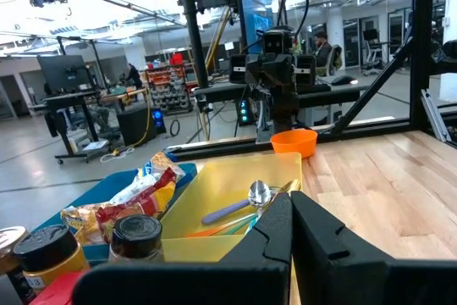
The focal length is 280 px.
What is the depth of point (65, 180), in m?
3.208
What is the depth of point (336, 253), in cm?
6.1
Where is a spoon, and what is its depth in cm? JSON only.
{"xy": [259, 193], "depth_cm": 45.6}
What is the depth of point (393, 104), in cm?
343.3
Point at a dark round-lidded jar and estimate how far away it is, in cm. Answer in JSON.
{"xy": [135, 245], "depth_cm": 24.8}
